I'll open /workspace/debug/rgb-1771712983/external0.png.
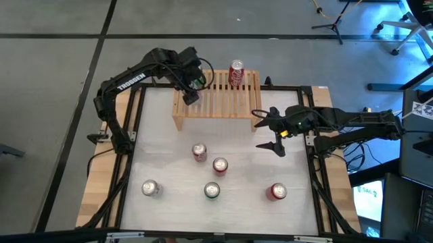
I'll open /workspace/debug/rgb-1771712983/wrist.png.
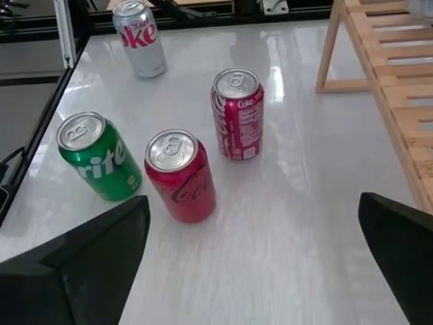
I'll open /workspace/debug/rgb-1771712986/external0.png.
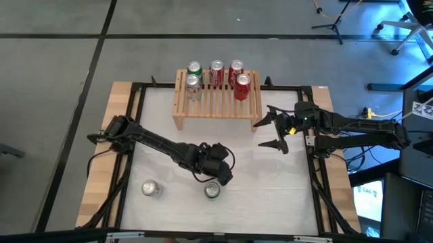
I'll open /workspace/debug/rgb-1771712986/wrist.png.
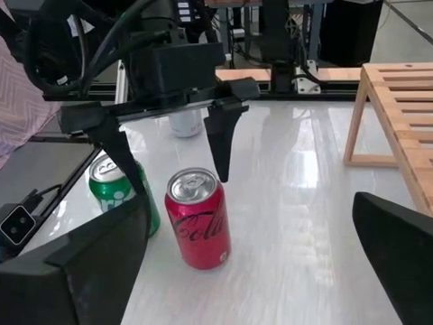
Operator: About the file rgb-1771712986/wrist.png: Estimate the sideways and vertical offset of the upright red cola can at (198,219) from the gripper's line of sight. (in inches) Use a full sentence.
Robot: Lining the jaws up with the upright red cola can at (198,219) requires a translation of 1.5 in to the left and 4.0 in down.
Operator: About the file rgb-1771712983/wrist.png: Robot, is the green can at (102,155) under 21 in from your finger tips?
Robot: yes
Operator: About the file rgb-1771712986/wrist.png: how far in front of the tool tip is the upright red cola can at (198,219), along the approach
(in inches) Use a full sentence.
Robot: The axial distance from the jaws to the upright red cola can at (198,219) is 6.2 in.
